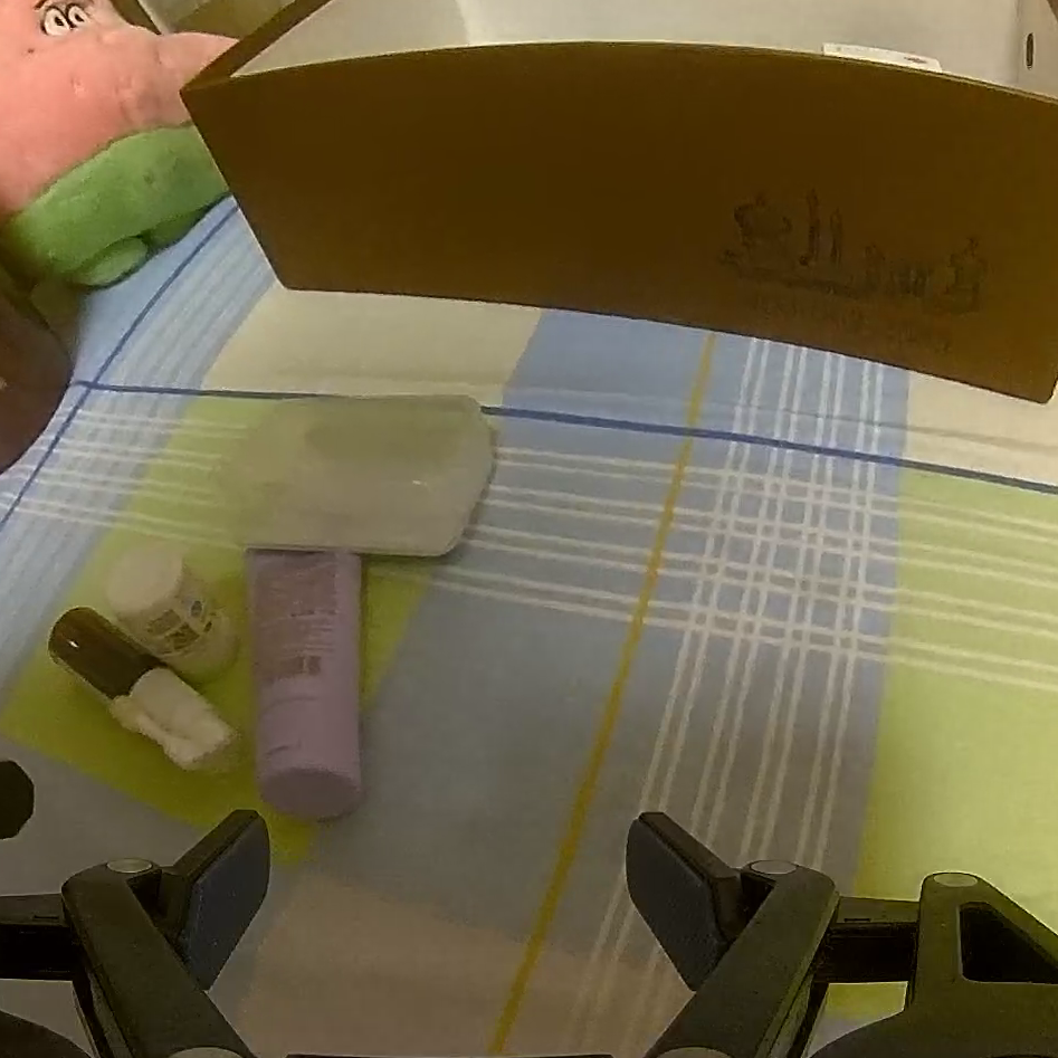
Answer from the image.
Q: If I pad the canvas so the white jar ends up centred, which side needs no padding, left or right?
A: Right.
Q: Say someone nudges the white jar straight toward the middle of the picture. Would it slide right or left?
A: Right.
